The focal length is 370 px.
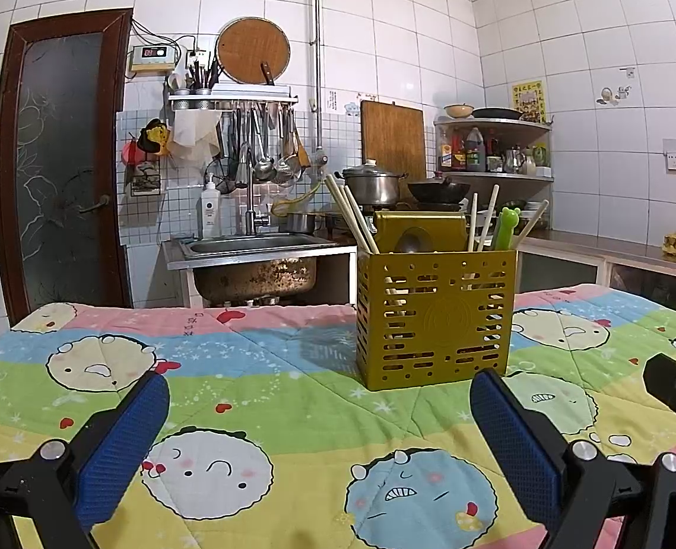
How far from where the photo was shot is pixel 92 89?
1.19m

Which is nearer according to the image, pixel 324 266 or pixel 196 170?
pixel 324 266

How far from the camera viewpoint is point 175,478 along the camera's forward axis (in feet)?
0.66

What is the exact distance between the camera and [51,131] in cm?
113.7

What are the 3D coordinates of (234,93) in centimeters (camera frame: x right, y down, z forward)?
(-44.8, -79.6, 142.7)

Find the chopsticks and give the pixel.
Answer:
[352, 213]

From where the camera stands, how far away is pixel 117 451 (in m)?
0.07

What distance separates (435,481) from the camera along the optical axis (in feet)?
0.68

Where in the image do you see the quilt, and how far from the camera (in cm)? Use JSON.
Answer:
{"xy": [21, 386], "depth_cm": 25.3}

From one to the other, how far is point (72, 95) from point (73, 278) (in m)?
0.82

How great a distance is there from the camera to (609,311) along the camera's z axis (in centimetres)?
46.8

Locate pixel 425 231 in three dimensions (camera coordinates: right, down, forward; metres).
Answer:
(0.095, -0.046, 0.389)

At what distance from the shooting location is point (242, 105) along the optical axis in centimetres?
146.5

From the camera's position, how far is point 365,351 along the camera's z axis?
0.34 m

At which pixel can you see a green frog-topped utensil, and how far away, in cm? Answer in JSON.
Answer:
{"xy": [506, 228], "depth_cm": 32.9}

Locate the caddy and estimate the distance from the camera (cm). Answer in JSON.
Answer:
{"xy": [437, 317], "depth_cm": 32.8}

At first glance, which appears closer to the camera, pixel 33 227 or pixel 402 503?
pixel 402 503

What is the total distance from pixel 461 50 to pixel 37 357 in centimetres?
270.8

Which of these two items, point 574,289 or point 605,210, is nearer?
point 574,289

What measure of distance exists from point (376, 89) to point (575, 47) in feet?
4.26

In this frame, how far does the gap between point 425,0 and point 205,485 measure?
105.35 inches
